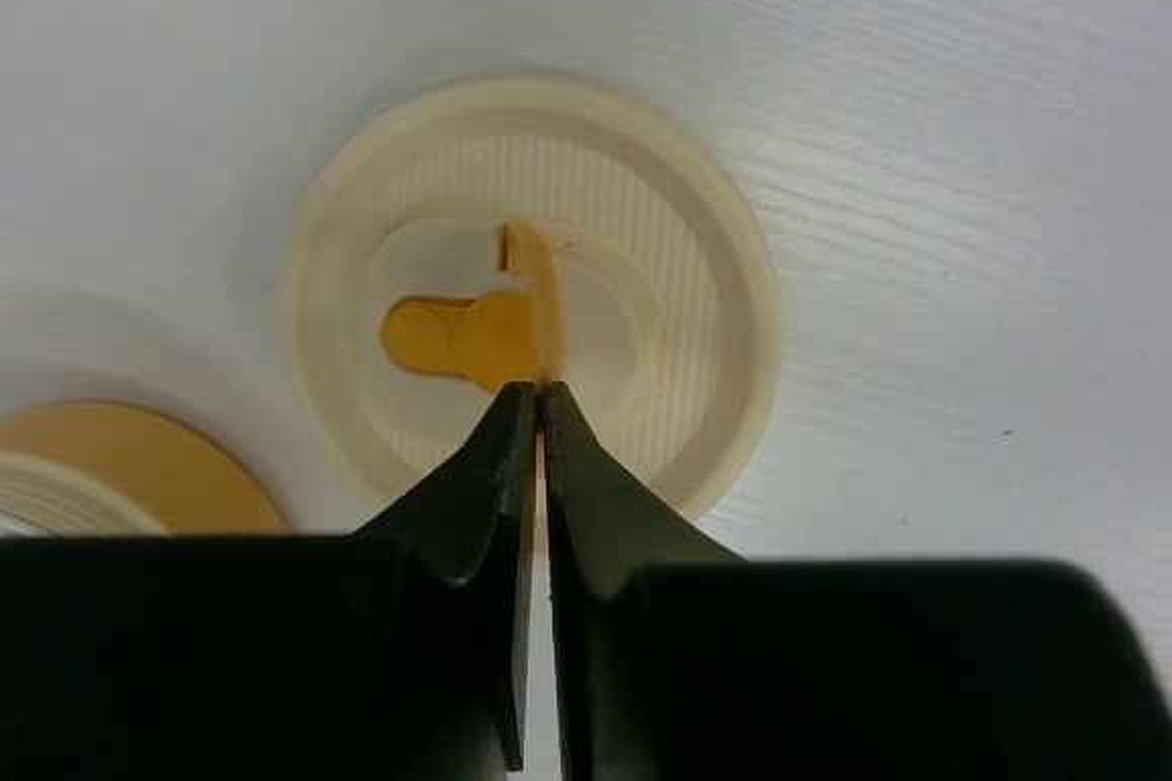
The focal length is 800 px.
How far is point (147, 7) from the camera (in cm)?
19.0
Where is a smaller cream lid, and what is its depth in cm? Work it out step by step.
Pixel: (683, 300)
Edges: (281, 282), (780, 305)
Span in the image = √((780 - 281)² + (305 - 282)²) = 500 px
True span ≈ 11.9 cm
Distance = focal length · true span / span in the image = 800 · 11.9 / 500 = 19.0 cm
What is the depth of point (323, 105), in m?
0.190
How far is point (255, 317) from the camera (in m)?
0.208
